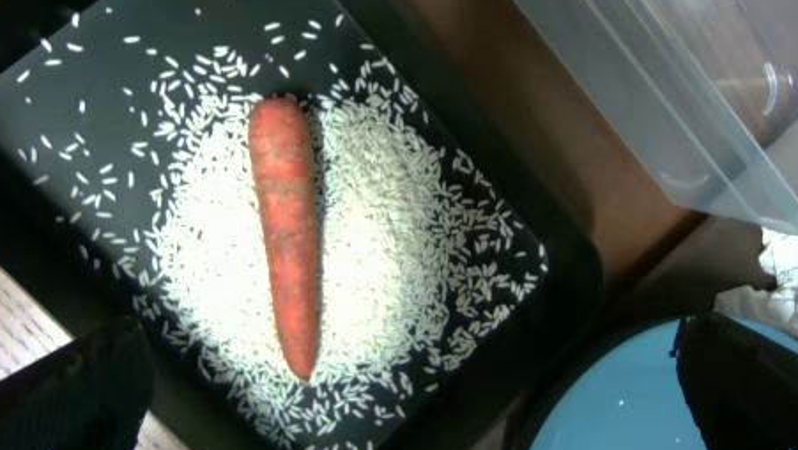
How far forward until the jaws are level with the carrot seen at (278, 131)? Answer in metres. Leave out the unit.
0.158
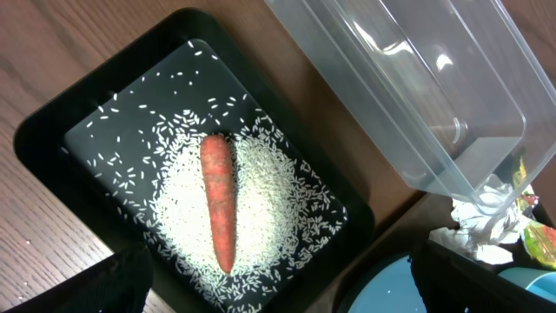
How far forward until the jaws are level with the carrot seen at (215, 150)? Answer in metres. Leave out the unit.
0.159
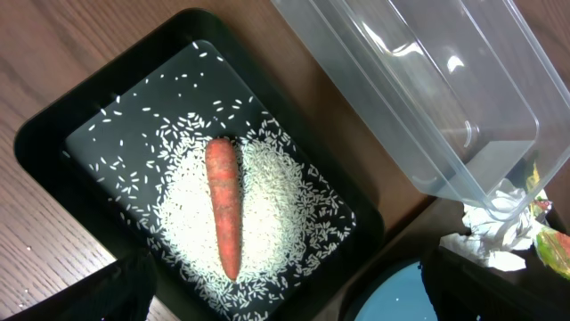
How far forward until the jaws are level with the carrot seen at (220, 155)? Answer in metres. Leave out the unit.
0.158
